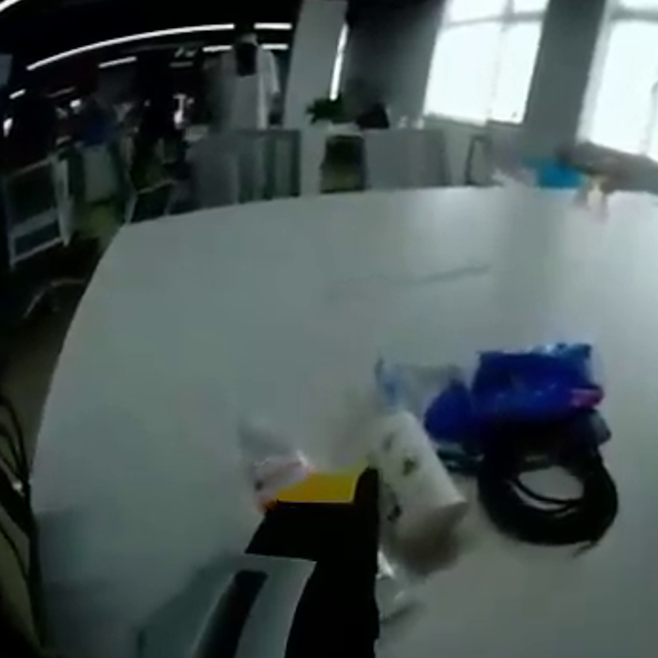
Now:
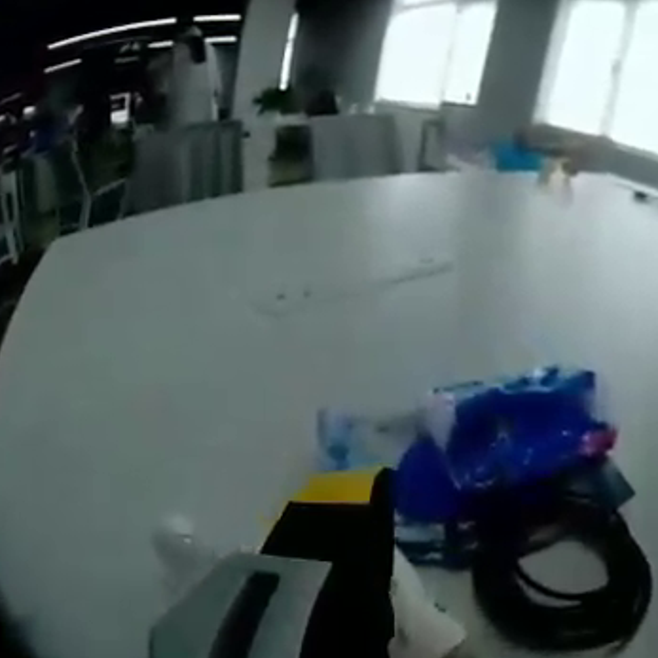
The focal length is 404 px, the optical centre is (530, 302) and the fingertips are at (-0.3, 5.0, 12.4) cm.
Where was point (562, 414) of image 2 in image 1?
[562, 375]
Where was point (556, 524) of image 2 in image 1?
[548, 452]
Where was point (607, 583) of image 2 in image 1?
[582, 496]
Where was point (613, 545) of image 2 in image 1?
[590, 471]
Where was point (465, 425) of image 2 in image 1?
[486, 374]
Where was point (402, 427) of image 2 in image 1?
[440, 376]
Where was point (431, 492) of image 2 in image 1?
[456, 420]
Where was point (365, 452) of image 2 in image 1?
[408, 391]
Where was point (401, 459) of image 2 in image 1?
[435, 398]
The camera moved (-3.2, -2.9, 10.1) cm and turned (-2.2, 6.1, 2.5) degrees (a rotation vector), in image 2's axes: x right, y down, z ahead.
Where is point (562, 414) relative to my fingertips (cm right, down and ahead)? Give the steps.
Same point in image 1: (562, 375)
Lens distortion: small
Without the rotation = (562, 375) rotated by (2.2, -6.1, -2.5) degrees = (522, 358)
Disparity in y = 358 - 414 = -56 px
Pixels from centre = 358 - 302 = 56 px
Depth = (focal length × move down - pixels from centre × move ahead) / disparity = (404 × (-2.9) - 56 × 10.1) / (-56) = (-1171.6 - 565.6) / (-56) = -1737.2 / (-56) = 31.0 cm
Right of the camera ≈ 2.5 cm
Down from the camera ≈ 8.9 cm
Offset = (right, down, depth) - fingertips = (2.5, 8.9, 31.0) - (-0.3, 5.0, 12.4) = (2.8, 3.9, 18.6) cm
Is that point where the fingertips would close? no
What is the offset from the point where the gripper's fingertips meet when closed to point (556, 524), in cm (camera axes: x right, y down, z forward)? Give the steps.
Same point in image 1: (548, 452)
Lens distortion: too large to triangulate
Estimated depth ≈ 24.0 cm
Right of the camera ≈ 1.7 cm
Down from the camera ≈ 14.8 cm
Offset = (right, down, depth) - fingertips = (1.7, 14.8, 24.0) - (-0.3, 5.0, 12.4) = (2.0, 9.8, 11.6) cm
Is that point where the fingertips would close? no
